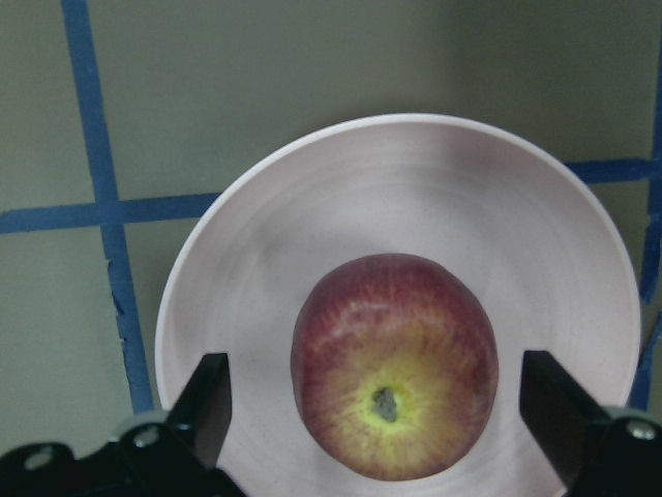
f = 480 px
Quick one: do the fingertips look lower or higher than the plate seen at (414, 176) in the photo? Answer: The fingertips are lower in the photo.
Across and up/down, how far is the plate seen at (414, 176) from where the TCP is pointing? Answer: About 18 millimeters to the right and 58 millimeters up.
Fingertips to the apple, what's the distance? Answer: I estimate 12 millimeters.
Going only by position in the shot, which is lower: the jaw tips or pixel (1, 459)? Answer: In the shot, pixel (1, 459) appears lower than the jaw tips.
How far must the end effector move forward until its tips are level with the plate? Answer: Around 50 millimeters to go.
